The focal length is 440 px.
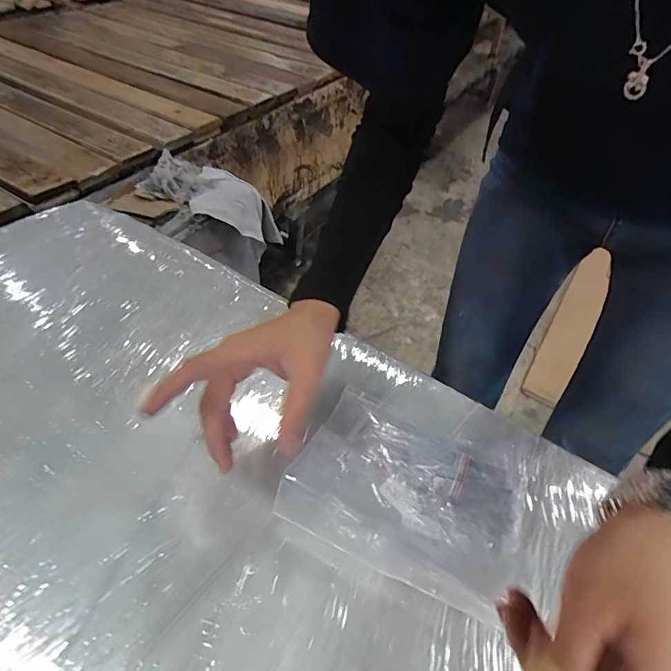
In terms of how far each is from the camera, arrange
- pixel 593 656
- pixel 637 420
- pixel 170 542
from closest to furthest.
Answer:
pixel 593 656
pixel 170 542
pixel 637 420

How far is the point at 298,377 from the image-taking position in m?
0.304

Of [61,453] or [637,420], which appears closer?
[61,453]

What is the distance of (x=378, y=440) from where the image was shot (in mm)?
381

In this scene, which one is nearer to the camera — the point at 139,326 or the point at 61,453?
the point at 61,453

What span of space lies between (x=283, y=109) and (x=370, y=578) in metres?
1.260

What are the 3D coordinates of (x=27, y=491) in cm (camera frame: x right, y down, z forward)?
(-24.0, 12.1, 34.1)

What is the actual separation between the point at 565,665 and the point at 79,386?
1.355 ft

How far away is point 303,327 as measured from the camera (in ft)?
1.061

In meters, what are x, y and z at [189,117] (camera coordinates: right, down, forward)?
(-0.388, -0.578, 1.167)

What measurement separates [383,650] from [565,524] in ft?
0.597

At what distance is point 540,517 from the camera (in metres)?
0.366

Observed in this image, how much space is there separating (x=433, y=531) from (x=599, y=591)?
147mm

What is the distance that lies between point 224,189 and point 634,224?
29.36 inches

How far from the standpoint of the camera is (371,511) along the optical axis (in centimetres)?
34.7

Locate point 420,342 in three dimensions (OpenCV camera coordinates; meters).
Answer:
(0.273, 0.023, 1.405)

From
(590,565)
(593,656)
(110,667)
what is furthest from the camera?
(110,667)

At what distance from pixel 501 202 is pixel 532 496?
1.019 ft

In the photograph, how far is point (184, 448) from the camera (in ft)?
1.225

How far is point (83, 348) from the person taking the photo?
0.436 meters

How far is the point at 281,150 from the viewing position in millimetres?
1319

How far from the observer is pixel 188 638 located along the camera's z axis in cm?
29.0

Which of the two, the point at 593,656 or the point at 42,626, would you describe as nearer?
the point at 593,656
